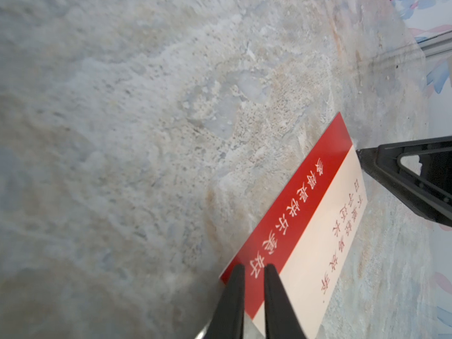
Tell me the along-axis distance from the gripper's tips to the card. Use centimetres. Just the number. 3.8
Exercise: find the lateral displacement from the fingertips to the card. Use centimetres. Just the number. Count right as positive. +3.1
